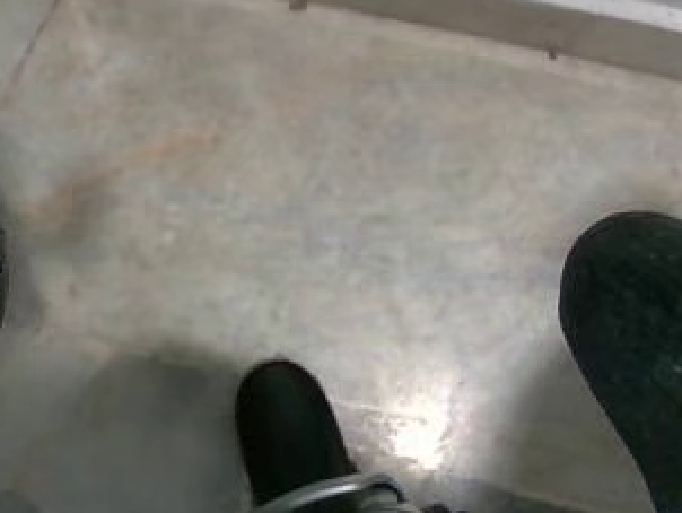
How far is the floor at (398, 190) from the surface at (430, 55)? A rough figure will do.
4 inches.
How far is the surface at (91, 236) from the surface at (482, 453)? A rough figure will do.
13 inches.
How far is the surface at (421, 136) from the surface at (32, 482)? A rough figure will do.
15 inches.
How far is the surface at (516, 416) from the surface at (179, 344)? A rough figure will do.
10 inches.
